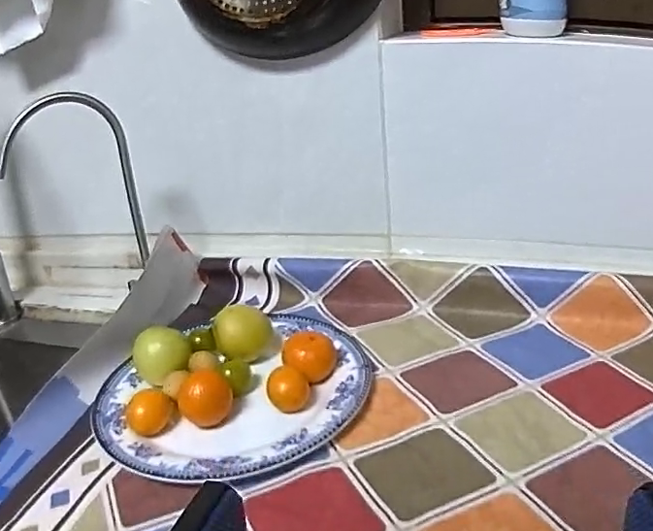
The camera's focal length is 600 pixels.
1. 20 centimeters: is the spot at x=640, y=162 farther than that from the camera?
yes
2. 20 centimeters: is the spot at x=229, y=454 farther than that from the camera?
yes
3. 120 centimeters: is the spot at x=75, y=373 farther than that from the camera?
no
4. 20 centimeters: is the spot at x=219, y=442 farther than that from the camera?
yes
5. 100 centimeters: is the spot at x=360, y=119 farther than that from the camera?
no
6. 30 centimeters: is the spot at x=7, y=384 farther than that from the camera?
yes
